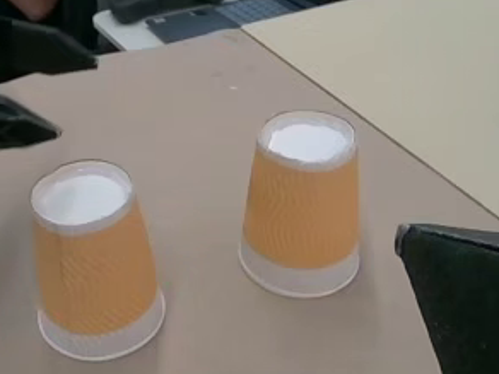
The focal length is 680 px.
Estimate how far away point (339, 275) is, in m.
0.378
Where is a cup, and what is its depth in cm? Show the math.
Position in the image: (99, 298)
Opposite edges: (92, 160), (104, 360)
Span in the image = sqrt((104 - 92)^2 + (360 - 160)^2) = 200 px
True span ≈ 10.3 cm
Distance from the camera = focal length * true span / span in the image = 680 * 10.3 / 200 = 35.0 cm
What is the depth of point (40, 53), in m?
0.393
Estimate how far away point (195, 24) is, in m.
1.057
